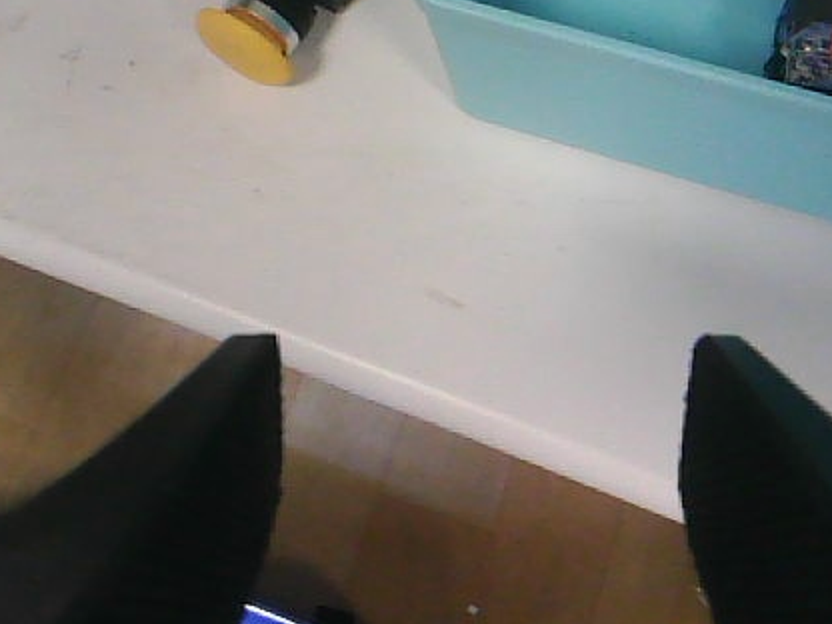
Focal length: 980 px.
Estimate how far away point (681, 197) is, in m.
0.350
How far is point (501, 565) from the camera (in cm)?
100.4
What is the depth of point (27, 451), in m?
1.024
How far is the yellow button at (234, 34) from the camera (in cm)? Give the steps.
Real size ≈ 3.8 cm
Opposite edges: (200, 10), (293, 76)
Size in pixels = sqrt((293 - 200)^2 + (76 - 10)^2) = 114 px
Distance = focal length * real size / size in pixels = 980 * 3.8 / 114 = 32.7 cm
